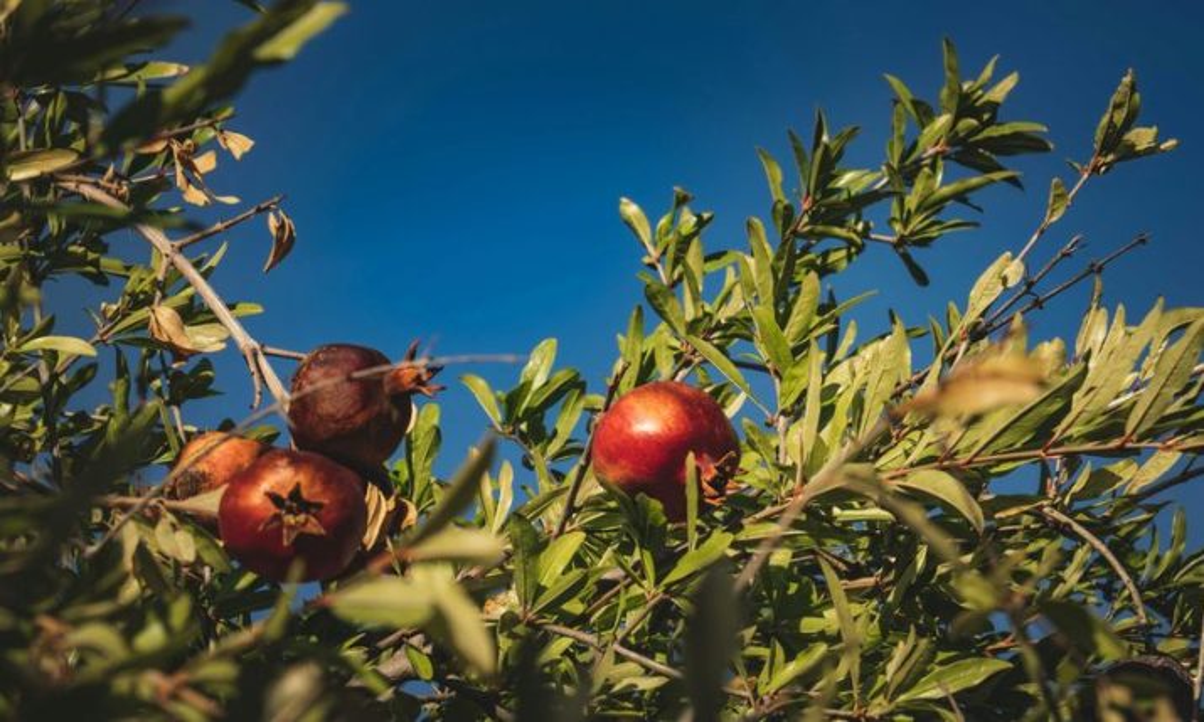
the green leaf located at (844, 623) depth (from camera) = 58.7 centimeters.
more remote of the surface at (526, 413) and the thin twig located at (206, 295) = The surface at (526, 413).
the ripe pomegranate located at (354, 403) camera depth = 67.6 centimeters.
